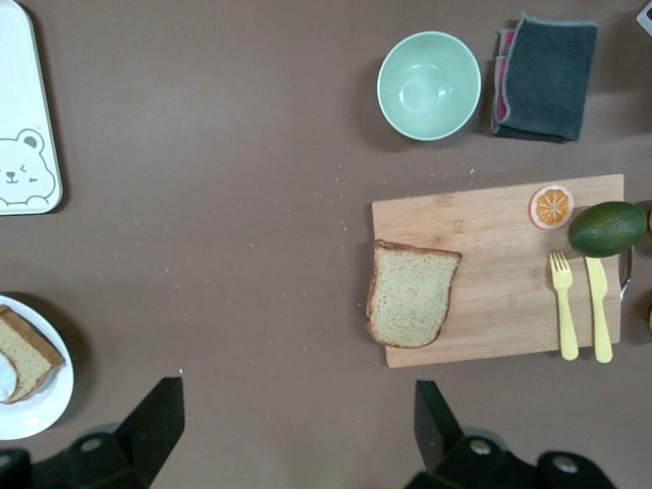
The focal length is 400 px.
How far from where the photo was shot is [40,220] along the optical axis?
549 mm

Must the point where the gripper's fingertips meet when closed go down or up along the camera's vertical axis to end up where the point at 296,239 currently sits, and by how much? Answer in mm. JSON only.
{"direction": "up", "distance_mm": 68}

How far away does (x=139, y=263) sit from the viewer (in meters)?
0.559

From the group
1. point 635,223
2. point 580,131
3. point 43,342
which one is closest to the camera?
point 635,223

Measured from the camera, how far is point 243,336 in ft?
1.892

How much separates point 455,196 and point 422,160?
65mm

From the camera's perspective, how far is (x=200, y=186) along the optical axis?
53.7 centimetres

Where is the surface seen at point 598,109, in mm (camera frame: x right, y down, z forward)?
(352, -179, 510)

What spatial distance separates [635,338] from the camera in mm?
566

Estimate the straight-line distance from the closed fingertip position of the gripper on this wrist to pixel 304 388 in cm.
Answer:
45.4

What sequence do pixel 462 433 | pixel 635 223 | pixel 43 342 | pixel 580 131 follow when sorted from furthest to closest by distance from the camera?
pixel 43 342 > pixel 580 131 > pixel 635 223 > pixel 462 433

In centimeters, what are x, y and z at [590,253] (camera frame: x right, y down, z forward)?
(32.7, 0.9, 48.8)

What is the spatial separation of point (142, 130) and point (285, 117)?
0.194m

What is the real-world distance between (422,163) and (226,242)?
28.9cm

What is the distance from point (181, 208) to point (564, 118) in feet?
1.687

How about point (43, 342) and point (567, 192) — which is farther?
point (43, 342)

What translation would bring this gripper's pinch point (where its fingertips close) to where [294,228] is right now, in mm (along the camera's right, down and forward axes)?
(-36, -84, 382)

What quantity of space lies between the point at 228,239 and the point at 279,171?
0.119 m

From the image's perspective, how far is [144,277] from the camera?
0.563 metres

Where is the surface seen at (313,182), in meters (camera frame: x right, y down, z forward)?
(-0.021, -0.086, 0.534)

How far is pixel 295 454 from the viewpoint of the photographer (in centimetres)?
61.1

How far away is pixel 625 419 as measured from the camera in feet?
1.935

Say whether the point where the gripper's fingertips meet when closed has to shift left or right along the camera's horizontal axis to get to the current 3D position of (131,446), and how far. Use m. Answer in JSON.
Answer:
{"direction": "left", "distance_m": 0.046}

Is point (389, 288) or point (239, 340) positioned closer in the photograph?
point (389, 288)

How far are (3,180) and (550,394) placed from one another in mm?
839

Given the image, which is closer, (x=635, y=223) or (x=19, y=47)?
(x=635, y=223)

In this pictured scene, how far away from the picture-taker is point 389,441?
0.605 metres
